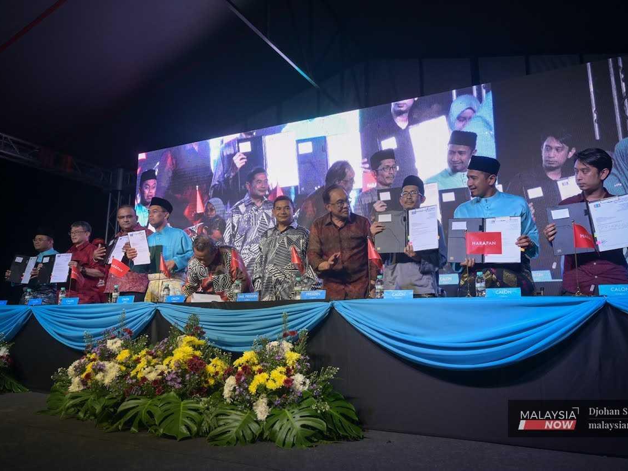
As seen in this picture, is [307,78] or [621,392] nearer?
[621,392]

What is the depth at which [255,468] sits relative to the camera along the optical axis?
2065mm

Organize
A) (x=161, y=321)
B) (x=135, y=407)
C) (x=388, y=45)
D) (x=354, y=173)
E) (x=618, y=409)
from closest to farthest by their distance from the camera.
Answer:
(x=618, y=409)
(x=135, y=407)
(x=161, y=321)
(x=354, y=173)
(x=388, y=45)

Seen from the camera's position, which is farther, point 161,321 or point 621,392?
point 161,321

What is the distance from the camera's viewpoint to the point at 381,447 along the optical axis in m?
2.34

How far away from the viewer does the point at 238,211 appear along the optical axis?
237 inches

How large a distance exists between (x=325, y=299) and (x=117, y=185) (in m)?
6.41

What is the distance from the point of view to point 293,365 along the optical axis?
8.80 ft

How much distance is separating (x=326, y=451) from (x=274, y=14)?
18.1ft

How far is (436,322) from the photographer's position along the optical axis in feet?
8.42

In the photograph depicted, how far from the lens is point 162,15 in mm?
5495

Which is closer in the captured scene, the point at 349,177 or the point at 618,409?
the point at 618,409

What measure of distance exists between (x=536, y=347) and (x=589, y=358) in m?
0.25

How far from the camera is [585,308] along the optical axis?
2.22m

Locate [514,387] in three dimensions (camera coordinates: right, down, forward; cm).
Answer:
(103, 78, 233)

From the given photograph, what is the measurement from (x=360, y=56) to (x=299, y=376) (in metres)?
5.70

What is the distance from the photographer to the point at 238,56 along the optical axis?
628 centimetres

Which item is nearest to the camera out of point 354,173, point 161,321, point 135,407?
point 135,407

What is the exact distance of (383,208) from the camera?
16.2 feet

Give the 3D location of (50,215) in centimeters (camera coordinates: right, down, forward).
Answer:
(-445, -34, 784)

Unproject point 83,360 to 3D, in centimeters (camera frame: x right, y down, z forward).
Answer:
(-170, 92, 340)

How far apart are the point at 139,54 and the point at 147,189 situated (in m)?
1.87

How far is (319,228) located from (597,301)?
3.24 metres
